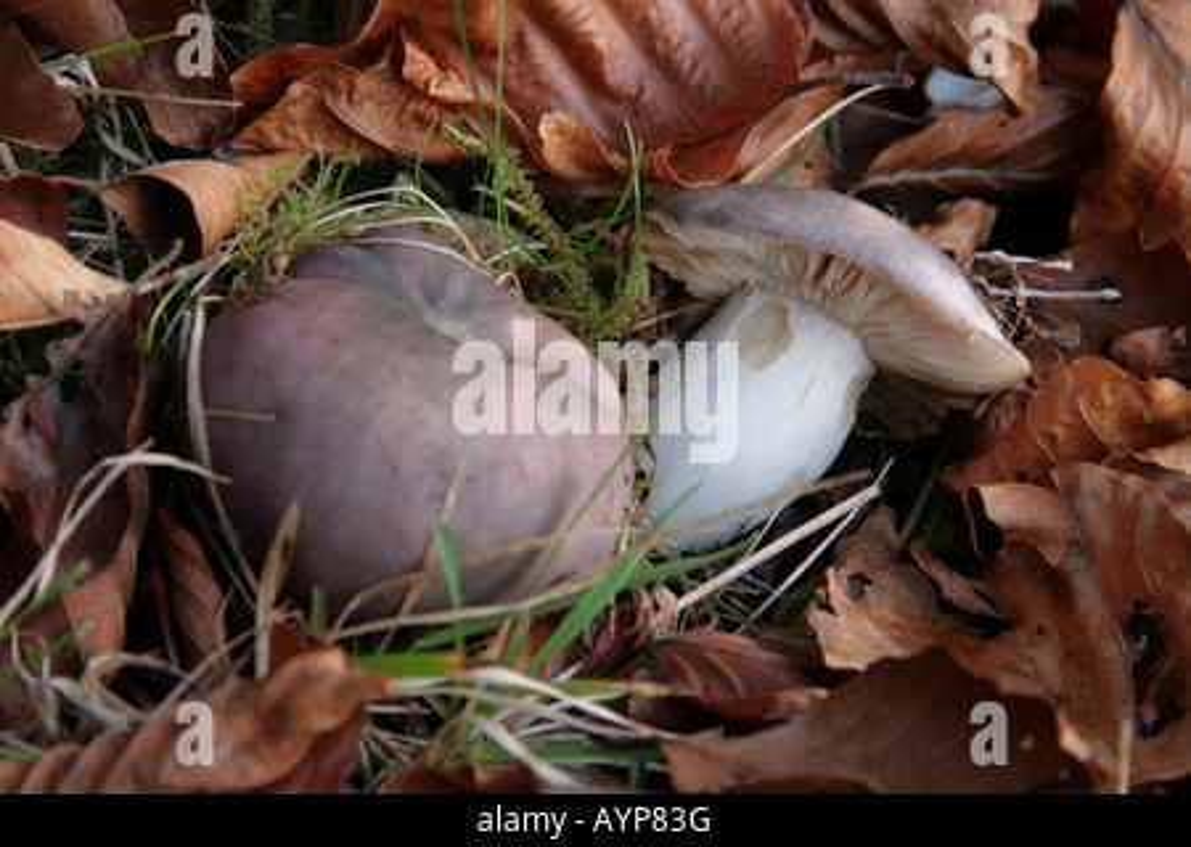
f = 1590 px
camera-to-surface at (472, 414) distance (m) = 0.24
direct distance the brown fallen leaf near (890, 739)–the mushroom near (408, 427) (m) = 0.08
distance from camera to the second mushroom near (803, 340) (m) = 0.30
